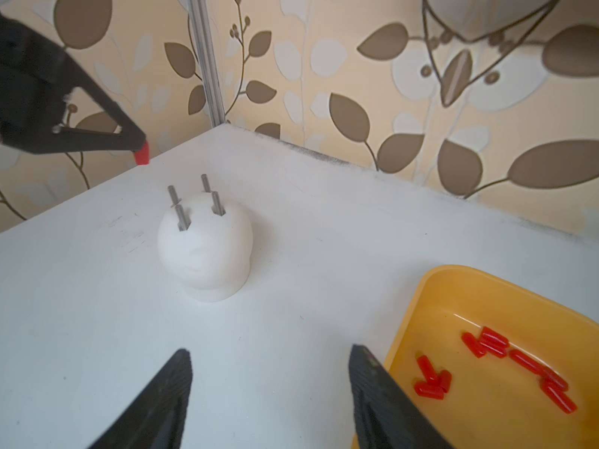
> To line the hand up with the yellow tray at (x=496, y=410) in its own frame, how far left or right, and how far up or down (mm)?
right by 208mm, down by 159mm
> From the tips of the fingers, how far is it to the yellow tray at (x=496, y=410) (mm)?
271mm
